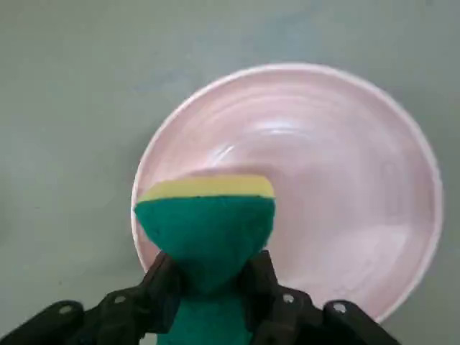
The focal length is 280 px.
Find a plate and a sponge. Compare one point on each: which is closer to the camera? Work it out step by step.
Plate: pixel (347, 161), depth ≈ 18.9 cm
Sponge: pixel (211, 222), depth ≈ 12.9 cm
Depths: 12.9 < 18.9
Closer: sponge
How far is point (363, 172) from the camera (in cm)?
18.9
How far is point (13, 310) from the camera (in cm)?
23.9
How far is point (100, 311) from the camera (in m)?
0.09
